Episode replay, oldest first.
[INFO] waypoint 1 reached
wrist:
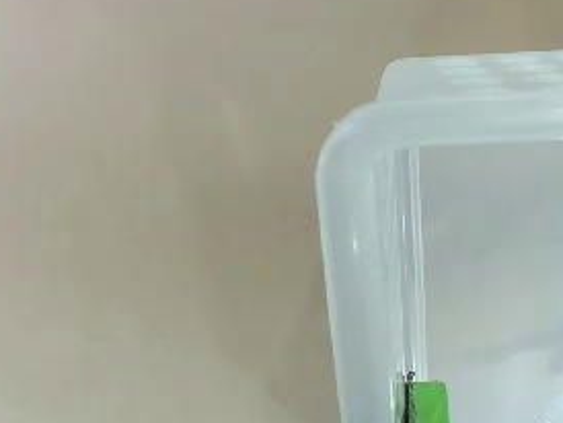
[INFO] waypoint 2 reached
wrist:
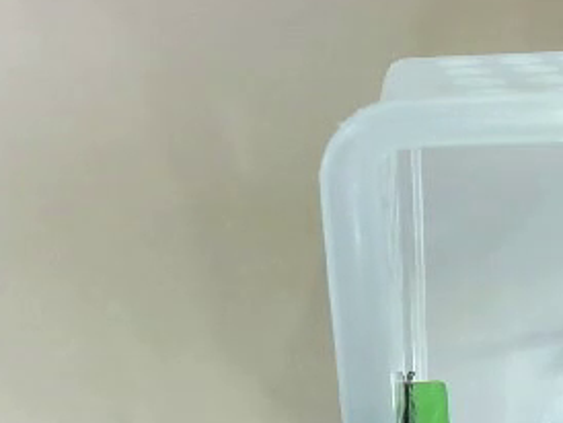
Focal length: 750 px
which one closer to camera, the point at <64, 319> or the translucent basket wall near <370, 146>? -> the translucent basket wall near <370, 146>
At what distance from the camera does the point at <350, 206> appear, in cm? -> 9.9cm
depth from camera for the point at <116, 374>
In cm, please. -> 25.1cm
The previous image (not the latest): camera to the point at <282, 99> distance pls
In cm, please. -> 19.7cm
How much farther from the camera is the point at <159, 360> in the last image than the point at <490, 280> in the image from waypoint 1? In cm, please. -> 5.3cm
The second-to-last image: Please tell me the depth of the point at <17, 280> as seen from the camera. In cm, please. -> 24.4cm
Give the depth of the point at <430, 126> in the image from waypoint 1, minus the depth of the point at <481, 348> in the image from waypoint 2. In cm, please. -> -11.2cm
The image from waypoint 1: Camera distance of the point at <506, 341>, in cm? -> 19.7cm
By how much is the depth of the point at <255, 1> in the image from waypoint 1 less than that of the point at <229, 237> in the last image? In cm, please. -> 3.0cm
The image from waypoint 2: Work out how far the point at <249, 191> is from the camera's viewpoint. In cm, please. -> 21.1cm
